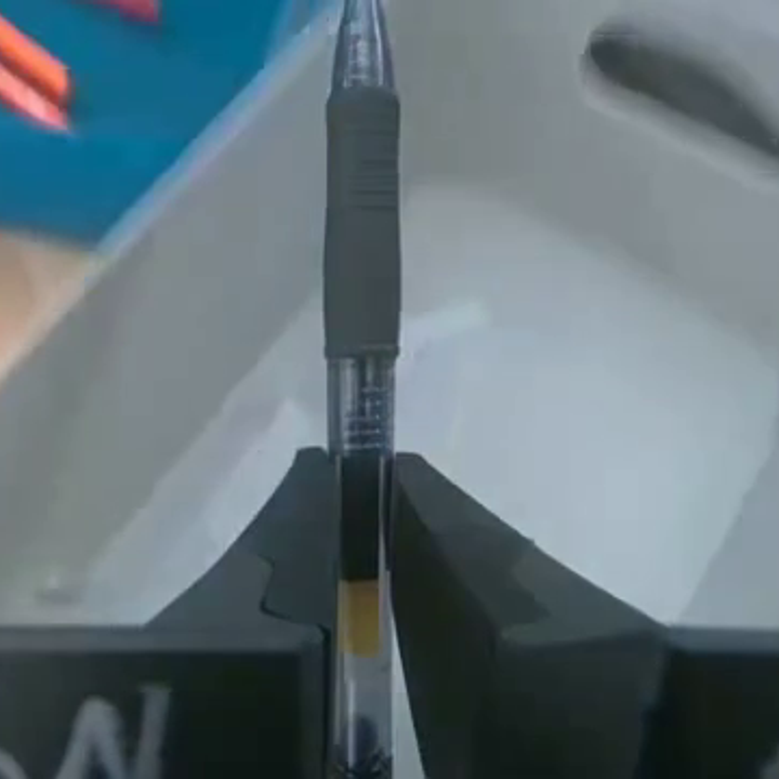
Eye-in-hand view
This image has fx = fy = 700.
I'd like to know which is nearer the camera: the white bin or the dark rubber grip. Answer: The dark rubber grip
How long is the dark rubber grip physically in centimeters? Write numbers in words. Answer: Three centimetres
